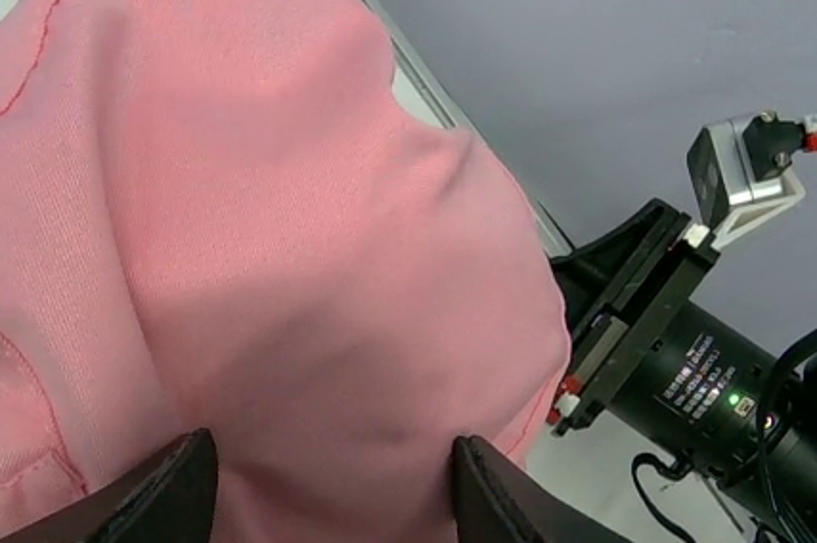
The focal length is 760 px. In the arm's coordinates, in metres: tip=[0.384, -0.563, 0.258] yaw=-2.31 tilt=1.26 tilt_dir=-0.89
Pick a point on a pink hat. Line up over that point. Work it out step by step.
Pink hat: at (167, 218)
Spot straight below the gripper: (336, 446)
Offset right in the picture ~ -0.038 m
Offset up in the picture ~ 0.040 m
Picture right, in the arm's axes = (cos(yaw), sin(yaw)) = (cos(-2.31), sin(-2.31)) = (-0.674, -0.739)
Picture up, in the arm's axes = (-sin(yaw), cos(yaw)) = (0.739, -0.674)
Move = offset right * picture right + offset up * picture up = -0.038 * (-0.674, -0.739) + 0.040 * (0.739, -0.674) = (0.055, 0.001) m
Goal = tip + move = (0.384, -0.563) + (0.055, 0.001) = (0.439, -0.562) m
Distance to move = sqrt(0.055**2 + 0.001**2) = 0.055 m
Lined up to begin with (within 0.02 m)? 0.055 >= 0.02, so no
